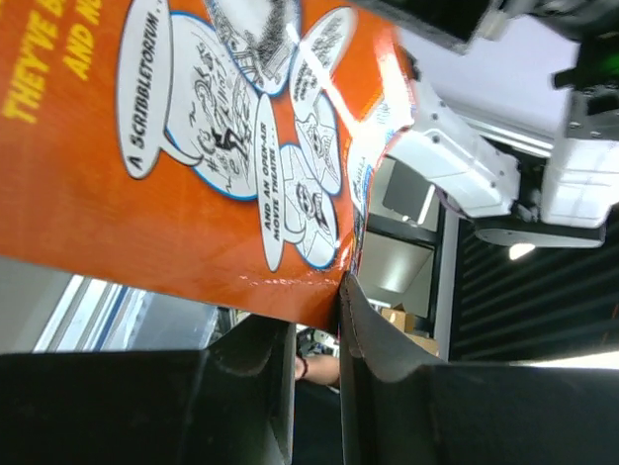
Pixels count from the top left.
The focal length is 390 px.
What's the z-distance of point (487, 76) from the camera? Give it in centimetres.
65.6 cm

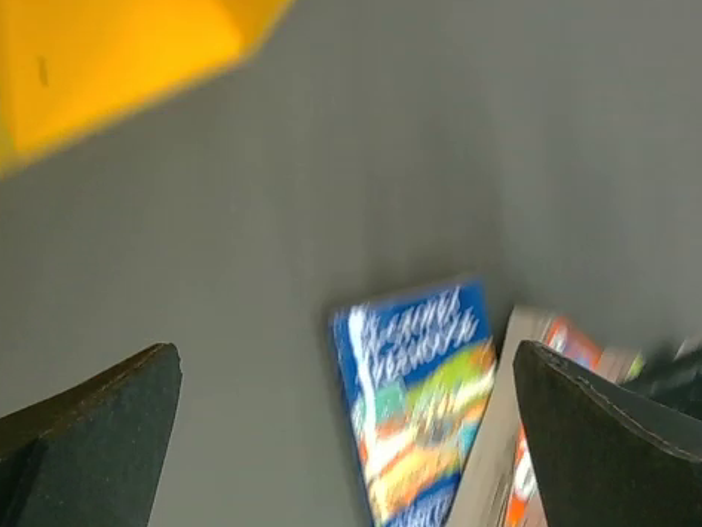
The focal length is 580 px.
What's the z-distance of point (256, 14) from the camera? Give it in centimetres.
38.4 cm

